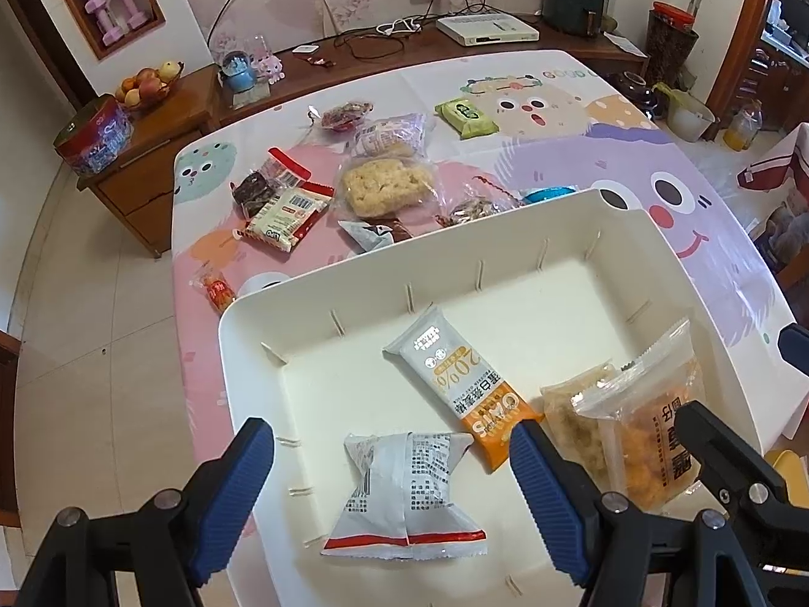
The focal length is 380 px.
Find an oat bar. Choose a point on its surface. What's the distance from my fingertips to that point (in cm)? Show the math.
Where the fingertips would meet: pixel (386, 425), depth ≈ 13.1 cm
Oat bar: pixel (460, 387), depth ≈ 26.1 cm
Ahead = object depth − fingertip depth = 26.1 − 13.1 = 13.0 cm
Right of the fingertips ≈ 5.2 cm
Down from the fingertips ≈ 0.8 cm
Straight-line distance = √(ahead² + right² + down²) = √(13.0² + 5.2² + 0.8²) = 14.0 cm
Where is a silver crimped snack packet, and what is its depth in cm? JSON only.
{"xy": [405, 503], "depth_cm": 19.1}
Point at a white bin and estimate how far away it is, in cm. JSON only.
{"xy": [629, 218], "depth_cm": 24.1}
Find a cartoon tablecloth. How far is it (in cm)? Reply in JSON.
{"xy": [604, 151], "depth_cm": 36.6}
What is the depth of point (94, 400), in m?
1.04
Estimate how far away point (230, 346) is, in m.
0.23
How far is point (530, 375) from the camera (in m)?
0.28
